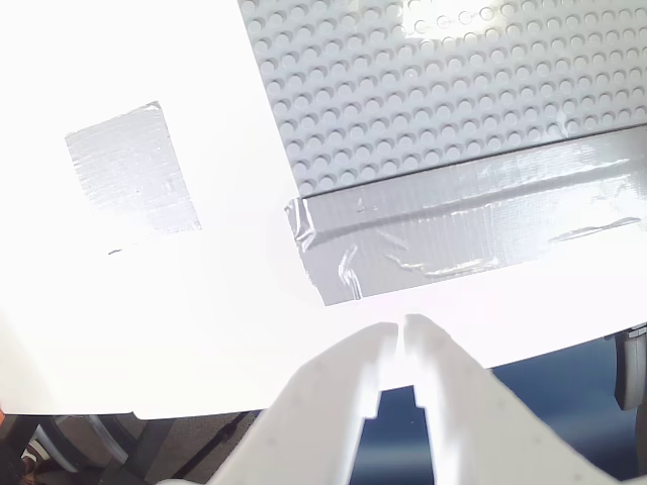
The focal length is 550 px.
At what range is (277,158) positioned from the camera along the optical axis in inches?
8.75

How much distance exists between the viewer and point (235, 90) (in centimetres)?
21.0

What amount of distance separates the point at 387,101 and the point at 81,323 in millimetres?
194

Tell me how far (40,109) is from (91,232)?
6.5cm

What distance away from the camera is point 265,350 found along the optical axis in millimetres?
264

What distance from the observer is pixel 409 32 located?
201 millimetres

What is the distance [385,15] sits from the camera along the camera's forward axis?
198mm

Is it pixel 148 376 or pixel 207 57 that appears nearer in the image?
pixel 207 57

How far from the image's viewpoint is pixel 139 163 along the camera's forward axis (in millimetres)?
223

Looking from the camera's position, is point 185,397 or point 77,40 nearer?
point 77,40

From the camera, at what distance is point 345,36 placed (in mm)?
202

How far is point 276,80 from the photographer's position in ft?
0.684

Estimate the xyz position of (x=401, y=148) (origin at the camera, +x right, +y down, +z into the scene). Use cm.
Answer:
(2.4, -2.8, 22.1)

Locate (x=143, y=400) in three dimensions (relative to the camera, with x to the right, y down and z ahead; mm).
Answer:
(-114, 106, 282)

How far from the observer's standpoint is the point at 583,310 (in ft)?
0.831

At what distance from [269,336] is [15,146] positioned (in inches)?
6.23

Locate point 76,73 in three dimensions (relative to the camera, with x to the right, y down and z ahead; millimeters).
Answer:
(-114, -62, 204)

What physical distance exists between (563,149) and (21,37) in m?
0.247

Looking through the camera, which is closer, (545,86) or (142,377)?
(545,86)

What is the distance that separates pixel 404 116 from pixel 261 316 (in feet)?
0.376

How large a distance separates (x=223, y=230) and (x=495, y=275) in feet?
0.408
